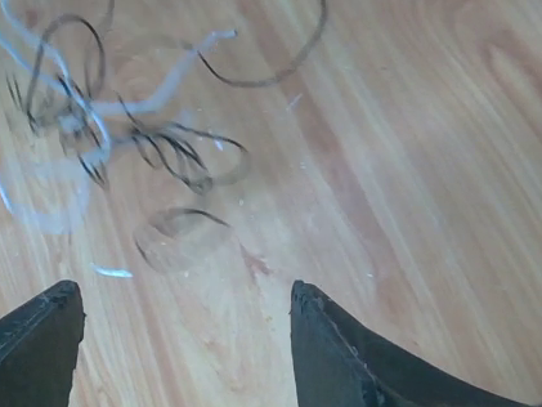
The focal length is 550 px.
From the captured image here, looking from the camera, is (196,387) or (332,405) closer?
(332,405)

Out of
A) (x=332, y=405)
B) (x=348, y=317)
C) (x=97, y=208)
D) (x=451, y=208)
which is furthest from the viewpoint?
(x=97, y=208)

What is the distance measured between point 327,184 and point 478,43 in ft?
0.32

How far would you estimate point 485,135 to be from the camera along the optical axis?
27.7cm

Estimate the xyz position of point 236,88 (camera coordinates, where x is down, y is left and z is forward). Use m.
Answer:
(-0.068, 0.022, 0.331)

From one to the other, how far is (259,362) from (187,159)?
5.03 inches

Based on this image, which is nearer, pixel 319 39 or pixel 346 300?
pixel 346 300

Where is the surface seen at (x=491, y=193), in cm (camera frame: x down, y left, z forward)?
(-0.4, -10.1, 27.2)

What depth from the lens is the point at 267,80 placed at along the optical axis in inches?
12.76

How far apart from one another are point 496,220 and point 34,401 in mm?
226

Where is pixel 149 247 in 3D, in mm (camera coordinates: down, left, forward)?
(28, 76, 336)

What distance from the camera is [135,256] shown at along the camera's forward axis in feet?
1.11

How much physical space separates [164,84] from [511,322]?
0.776 ft

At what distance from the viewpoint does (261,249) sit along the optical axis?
309 millimetres

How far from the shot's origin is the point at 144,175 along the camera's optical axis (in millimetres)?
346

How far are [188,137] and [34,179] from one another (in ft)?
0.42

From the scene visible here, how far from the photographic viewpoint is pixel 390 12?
303mm

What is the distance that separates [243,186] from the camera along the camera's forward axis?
319 mm

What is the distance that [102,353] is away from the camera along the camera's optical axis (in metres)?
0.34

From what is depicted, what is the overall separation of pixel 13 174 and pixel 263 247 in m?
0.21

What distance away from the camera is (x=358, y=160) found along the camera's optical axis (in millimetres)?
297

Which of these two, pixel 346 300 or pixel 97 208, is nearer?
pixel 346 300

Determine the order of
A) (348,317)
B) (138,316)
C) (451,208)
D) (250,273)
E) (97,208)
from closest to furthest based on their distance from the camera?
(348,317) < (451,208) < (250,273) < (138,316) < (97,208)
